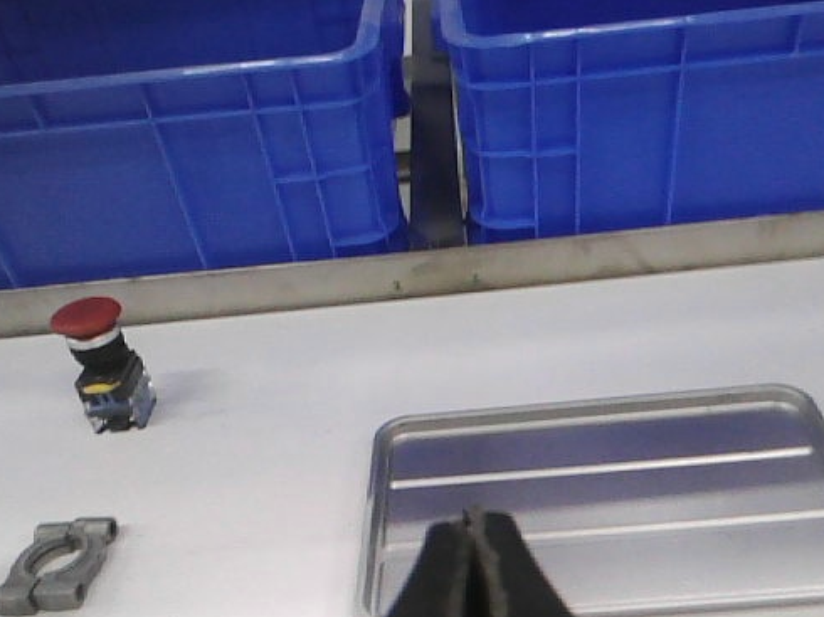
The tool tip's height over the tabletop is 19.9 cm.
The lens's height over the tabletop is 28.9 cm.
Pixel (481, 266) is 1.7 cm above the tabletop.
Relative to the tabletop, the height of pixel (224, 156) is 11.8 cm.
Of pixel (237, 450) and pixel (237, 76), pixel (237, 76) is higher.
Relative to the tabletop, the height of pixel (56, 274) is 4.1 cm.
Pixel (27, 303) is 2.4 cm above the tabletop.
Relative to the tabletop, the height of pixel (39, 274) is 4.2 cm.
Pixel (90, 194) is 10.1 cm above the tabletop.
